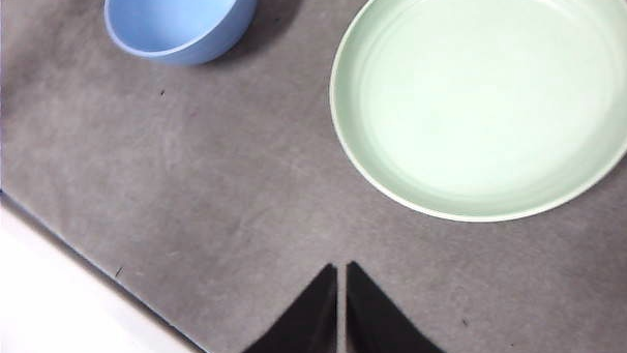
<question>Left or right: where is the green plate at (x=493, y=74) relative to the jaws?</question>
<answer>right</answer>
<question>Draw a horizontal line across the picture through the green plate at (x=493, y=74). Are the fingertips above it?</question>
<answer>no</answer>
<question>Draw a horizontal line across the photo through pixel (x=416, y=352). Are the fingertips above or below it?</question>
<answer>above</answer>
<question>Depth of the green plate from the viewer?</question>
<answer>about 32.8 cm</answer>
